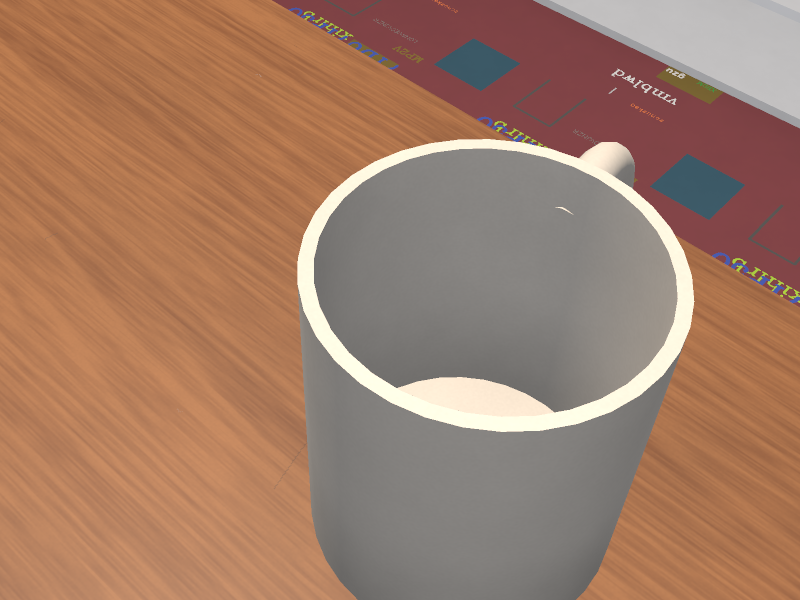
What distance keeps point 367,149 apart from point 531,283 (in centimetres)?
11.5

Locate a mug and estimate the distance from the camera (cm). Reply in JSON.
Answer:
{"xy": [483, 331], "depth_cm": 26.3}

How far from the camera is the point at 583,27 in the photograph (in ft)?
4.949

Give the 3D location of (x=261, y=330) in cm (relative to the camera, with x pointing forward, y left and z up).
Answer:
(29.1, 3.8, -0.8)

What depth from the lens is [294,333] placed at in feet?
0.954

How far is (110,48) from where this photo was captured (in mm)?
374

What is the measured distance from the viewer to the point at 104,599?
238 millimetres

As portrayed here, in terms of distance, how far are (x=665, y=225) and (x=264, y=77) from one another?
20.0cm

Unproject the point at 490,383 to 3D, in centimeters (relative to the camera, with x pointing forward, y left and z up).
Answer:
(27.6, -2.4, -2.2)

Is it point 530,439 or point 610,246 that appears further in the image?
point 610,246

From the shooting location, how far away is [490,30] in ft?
4.909

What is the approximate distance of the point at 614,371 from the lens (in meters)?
0.237

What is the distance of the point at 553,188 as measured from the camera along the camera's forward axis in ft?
0.728

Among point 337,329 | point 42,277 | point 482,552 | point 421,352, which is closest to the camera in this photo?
point 482,552

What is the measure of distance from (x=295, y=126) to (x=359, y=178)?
0.145 m

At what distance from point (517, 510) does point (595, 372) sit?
64mm

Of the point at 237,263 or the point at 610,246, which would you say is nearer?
the point at 610,246

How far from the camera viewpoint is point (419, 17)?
1512 mm
